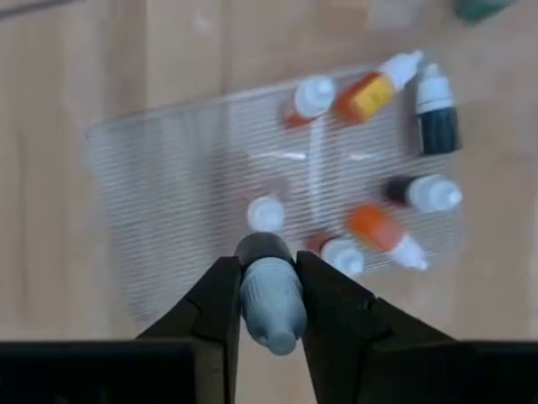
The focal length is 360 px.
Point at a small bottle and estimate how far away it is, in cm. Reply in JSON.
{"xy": [372, 91], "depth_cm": 18.8}
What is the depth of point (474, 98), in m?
0.208
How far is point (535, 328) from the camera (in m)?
0.224
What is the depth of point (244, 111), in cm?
20.4
